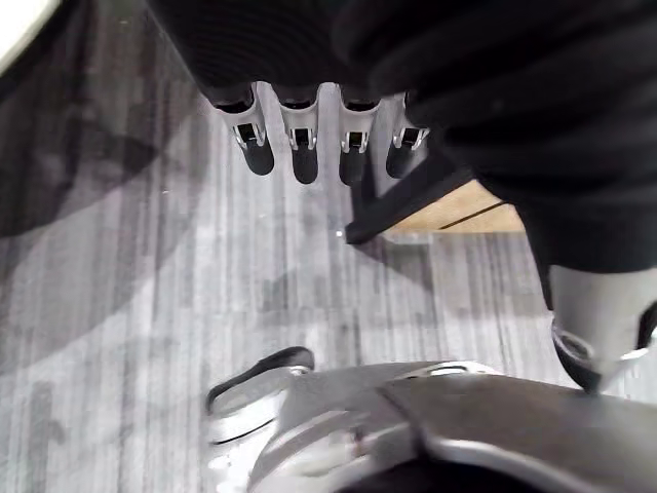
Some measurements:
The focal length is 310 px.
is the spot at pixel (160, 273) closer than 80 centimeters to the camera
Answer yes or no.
yes

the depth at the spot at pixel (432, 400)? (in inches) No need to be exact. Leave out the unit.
5

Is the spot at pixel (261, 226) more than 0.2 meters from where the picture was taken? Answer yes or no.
yes

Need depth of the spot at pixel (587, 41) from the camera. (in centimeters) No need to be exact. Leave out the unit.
4

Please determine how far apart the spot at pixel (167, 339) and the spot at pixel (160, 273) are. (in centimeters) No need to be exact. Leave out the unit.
11

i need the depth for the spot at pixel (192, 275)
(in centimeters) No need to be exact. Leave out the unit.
55

